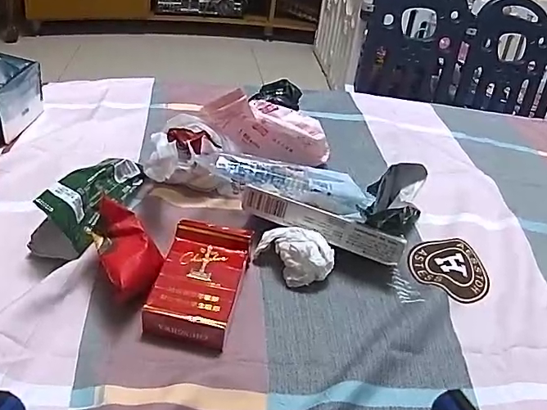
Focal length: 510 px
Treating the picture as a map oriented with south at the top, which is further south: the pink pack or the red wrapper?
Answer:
The pink pack.
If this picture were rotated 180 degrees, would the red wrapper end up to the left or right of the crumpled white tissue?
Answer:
Right.
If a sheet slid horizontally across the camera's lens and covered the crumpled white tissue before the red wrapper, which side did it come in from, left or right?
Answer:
Right.
